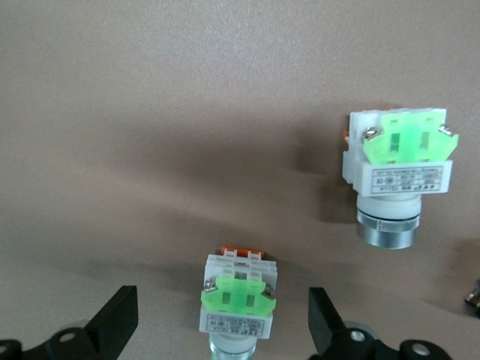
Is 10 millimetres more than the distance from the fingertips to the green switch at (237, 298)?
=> no
